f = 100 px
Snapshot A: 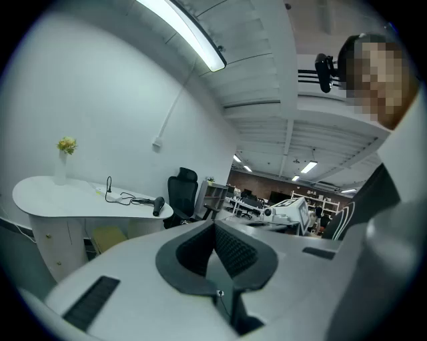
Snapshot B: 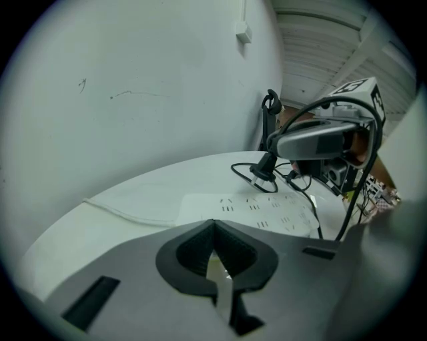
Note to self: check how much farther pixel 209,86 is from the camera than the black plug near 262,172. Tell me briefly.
by 0.18 meters
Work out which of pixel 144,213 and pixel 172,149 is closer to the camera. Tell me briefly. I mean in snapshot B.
Pixel 144,213 is nearer the lens.
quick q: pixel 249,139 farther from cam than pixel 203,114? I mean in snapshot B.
yes
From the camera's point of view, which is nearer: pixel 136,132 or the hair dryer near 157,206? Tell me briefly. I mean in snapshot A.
Should be the hair dryer near 157,206.
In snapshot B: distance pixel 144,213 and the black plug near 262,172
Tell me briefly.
I'd say 0.19 meters.
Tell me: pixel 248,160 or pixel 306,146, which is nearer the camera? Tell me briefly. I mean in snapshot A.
That would be pixel 306,146.
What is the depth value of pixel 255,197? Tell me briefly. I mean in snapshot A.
Close to 4.76 meters.
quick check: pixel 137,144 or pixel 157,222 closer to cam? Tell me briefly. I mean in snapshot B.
It's pixel 157,222.
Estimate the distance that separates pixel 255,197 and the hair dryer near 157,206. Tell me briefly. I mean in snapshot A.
Somewhere around 4.90 meters.
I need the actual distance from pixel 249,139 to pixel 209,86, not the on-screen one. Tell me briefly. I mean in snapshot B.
approx 0.65 meters
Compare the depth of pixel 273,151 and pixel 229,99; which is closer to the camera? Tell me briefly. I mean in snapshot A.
I'd say pixel 229,99.
